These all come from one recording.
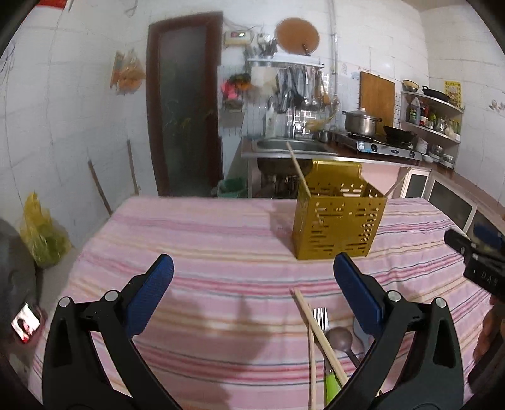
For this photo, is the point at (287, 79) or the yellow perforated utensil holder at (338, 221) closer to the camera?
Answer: yellow perforated utensil holder at (338, 221)
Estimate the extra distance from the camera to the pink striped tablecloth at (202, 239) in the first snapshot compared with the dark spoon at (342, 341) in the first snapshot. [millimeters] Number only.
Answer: 187
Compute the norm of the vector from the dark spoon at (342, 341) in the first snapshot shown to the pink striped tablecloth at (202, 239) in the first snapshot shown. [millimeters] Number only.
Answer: 307
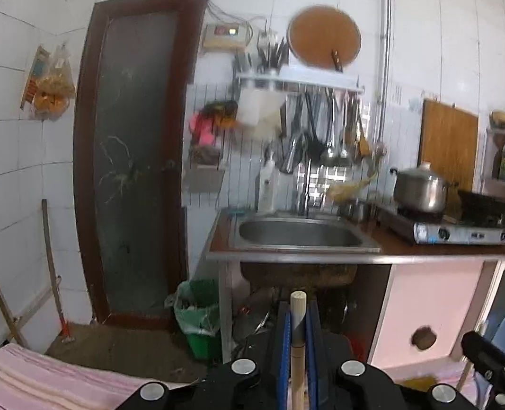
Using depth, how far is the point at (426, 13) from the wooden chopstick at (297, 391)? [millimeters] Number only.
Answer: 1926
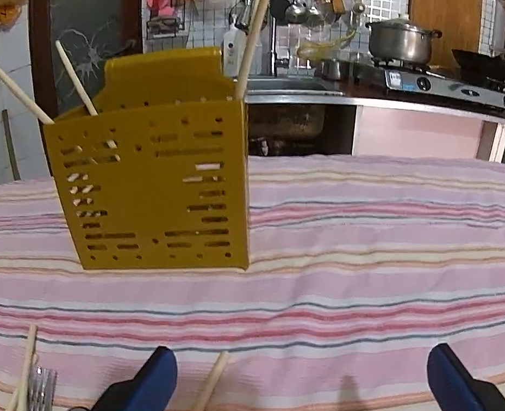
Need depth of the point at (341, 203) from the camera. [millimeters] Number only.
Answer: 334
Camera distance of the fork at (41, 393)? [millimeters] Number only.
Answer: 155
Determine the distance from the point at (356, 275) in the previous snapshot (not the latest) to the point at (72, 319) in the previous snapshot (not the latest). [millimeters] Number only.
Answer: 1711
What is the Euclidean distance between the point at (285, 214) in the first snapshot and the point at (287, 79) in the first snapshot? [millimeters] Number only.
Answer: 1266
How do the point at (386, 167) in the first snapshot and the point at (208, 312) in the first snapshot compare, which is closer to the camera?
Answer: point at (208, 312) in the first snapshot
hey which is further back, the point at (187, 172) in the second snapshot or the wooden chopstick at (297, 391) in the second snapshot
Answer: point at (187, 172) in the second snapshot
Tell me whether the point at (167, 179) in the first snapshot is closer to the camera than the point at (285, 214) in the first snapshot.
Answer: No.
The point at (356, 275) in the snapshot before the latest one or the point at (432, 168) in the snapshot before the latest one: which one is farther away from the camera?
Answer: point at (432, 168) in the snapshot before the latest one
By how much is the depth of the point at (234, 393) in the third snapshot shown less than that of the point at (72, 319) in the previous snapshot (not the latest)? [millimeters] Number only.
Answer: 1360
